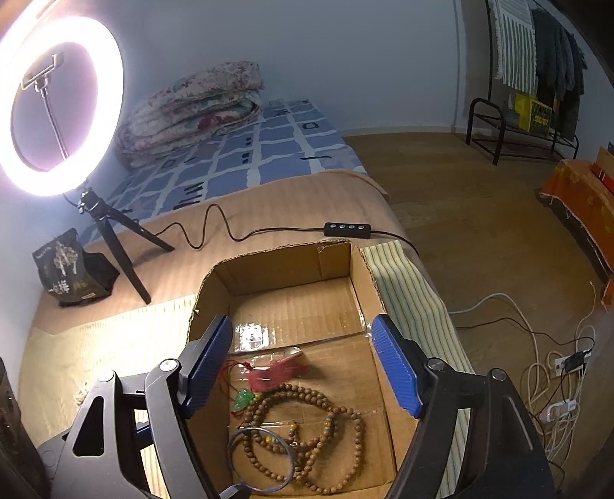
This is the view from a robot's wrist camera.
The surface at 325,333 has a depth from the camera of 9.4 inches.
Measured point to point, the surface at 268,413 and the surface at 201,184 are 22.7 inches apart.
A string stretched from the surface at 408,242 to the surface at 458,90 would measure 68.9 inches.
From where the picture was taken, the surface at 410,354 is about 3.1 inches away.
Of the surface at 408,242 and the surface at 201,184, the more remote from the camera is the surface at 201,184.
In camera coordinates, the surface at 458,90 has a depth of 44.7 inches.
The distance between the lens and the surface at 268,413 is 7.5 inches.
The range from the camera to the surface at 176,245 is 15.9 inches.
